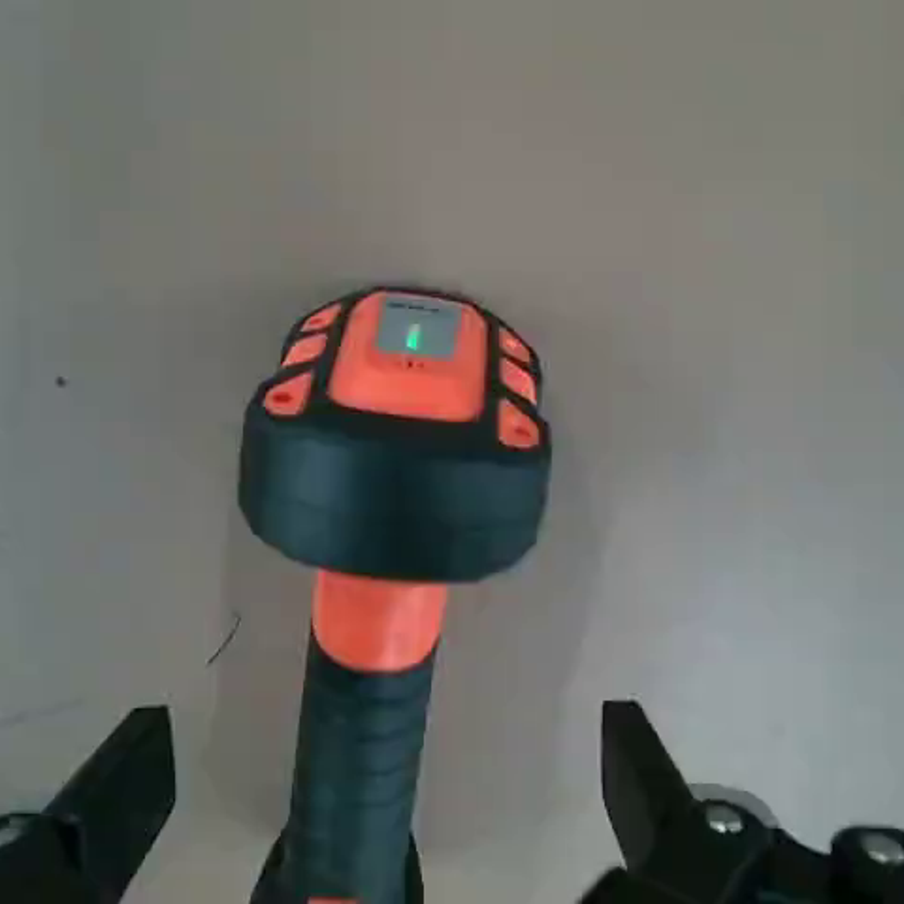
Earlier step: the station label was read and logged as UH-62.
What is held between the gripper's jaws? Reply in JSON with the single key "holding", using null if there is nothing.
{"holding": null}
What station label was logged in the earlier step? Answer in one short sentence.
The station label was logged as UH-62.
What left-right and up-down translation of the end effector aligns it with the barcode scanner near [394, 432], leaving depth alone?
0.1 centimetres to the right and 6.0 centimetres up
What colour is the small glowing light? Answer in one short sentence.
The small glowing light is green.
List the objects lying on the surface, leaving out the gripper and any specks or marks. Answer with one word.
Tool
